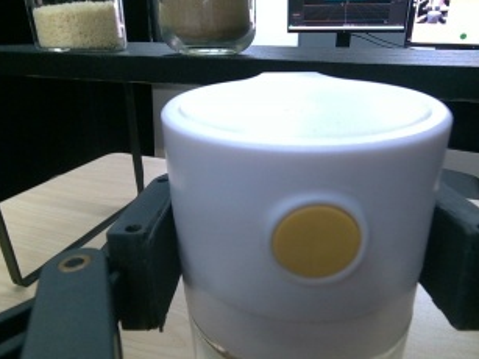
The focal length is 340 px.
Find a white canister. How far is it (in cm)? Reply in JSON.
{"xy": [306, 152], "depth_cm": 4.5}
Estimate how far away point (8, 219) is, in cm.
44.2
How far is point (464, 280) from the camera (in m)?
0.067
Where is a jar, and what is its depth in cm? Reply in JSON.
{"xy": [205, 11], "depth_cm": 18.7}
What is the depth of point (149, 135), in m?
1.501
